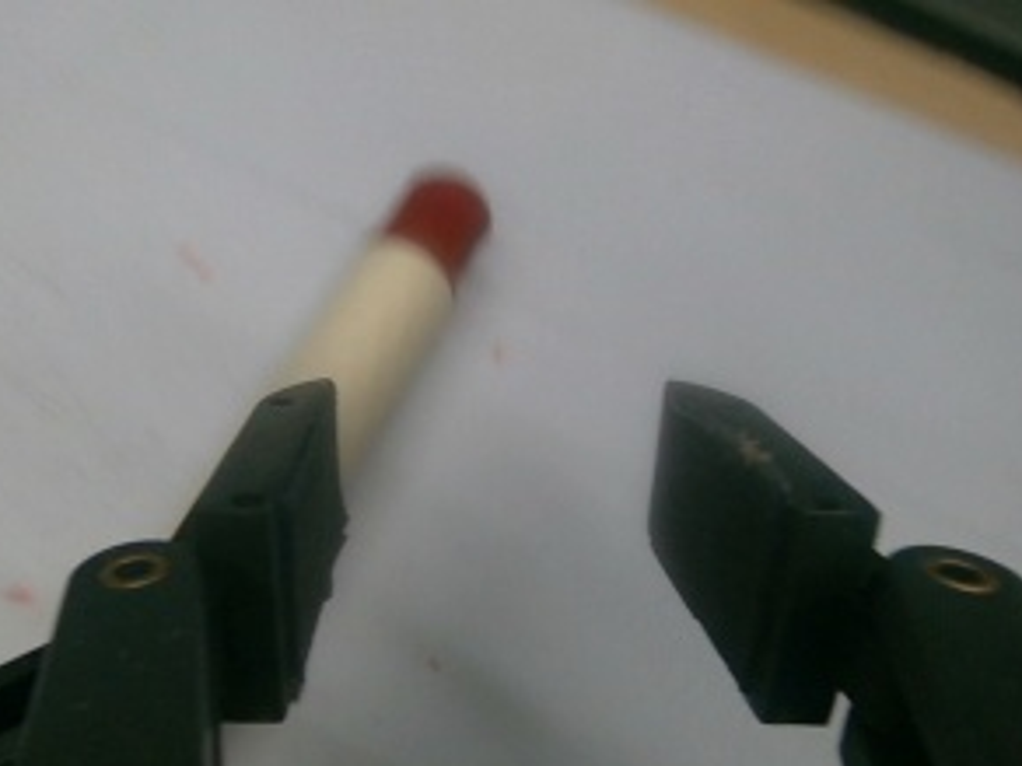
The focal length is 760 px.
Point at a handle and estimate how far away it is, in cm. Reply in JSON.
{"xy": [372, 344], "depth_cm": 16.0}
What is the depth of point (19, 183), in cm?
17.9
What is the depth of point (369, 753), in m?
0.13
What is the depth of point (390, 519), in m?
0.15
